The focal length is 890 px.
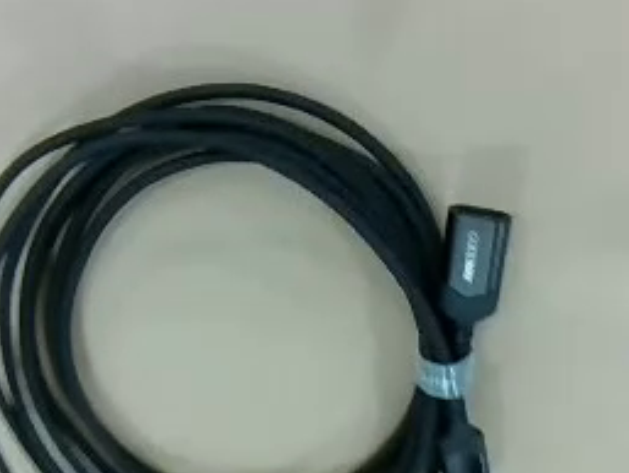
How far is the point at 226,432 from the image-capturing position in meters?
0.280

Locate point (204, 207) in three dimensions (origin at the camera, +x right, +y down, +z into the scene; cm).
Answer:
(-3.3, -0.9, 26.2)

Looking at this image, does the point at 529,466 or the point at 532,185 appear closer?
the point at 532,185

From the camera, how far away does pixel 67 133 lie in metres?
0.243

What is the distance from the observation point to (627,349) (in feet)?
0.905

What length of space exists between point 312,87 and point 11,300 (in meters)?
0.111

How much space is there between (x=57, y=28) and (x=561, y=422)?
201mm

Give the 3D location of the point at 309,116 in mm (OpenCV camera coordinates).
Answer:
(-2, -35, 256)

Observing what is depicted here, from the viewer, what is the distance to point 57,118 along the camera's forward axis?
0.255m

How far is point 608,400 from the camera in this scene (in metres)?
0.280

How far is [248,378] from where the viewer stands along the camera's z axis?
27.5 centimetres

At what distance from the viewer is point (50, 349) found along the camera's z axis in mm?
263

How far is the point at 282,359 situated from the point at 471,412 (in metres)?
0.063

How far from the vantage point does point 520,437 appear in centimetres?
28.2

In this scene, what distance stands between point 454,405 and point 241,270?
0.247 ft

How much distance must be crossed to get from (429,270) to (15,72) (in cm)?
13.5

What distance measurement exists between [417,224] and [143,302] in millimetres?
87

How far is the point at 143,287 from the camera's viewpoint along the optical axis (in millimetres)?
268

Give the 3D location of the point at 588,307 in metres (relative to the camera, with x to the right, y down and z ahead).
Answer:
(0.087, 0.021, 0.272)
